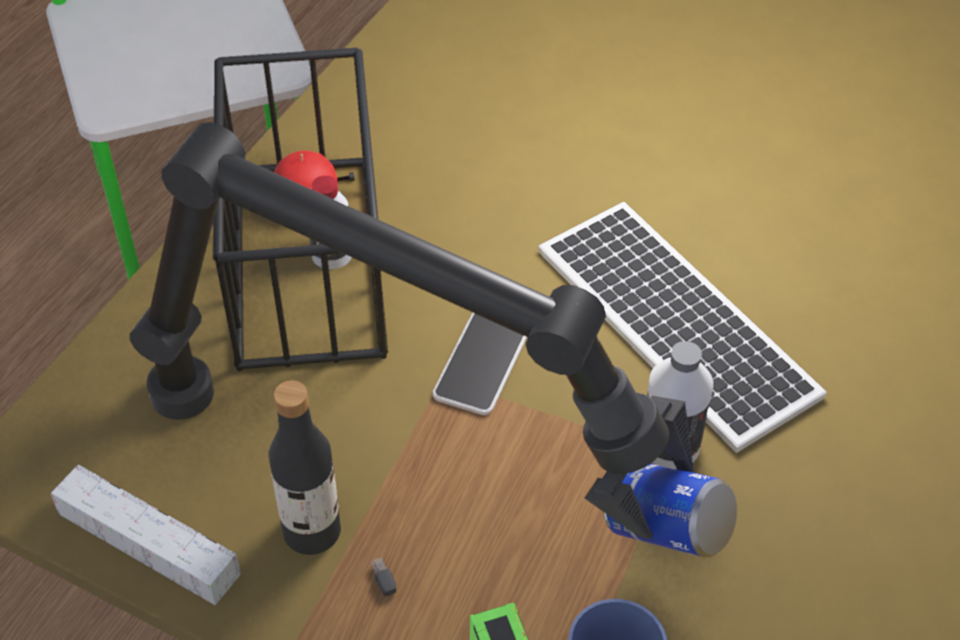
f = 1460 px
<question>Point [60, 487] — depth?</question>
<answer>It's 1.5 m away.</answer>
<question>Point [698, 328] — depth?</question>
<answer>It's 1.7 m away.</answer>
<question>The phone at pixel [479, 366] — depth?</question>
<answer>It's 1.6 m away.</answer>
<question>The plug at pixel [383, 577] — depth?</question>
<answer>It's 1.5 m away.</answer>
